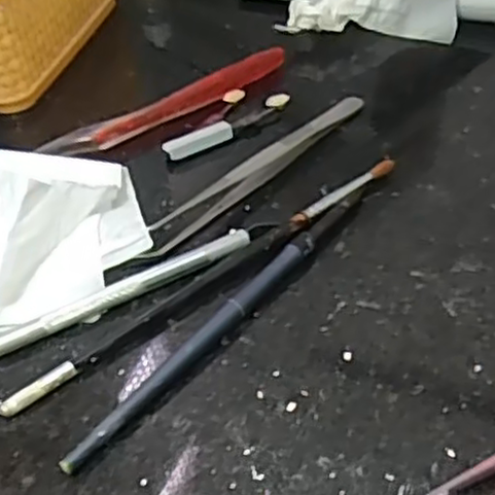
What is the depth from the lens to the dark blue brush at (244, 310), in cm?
27.8
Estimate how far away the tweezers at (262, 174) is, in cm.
31.9
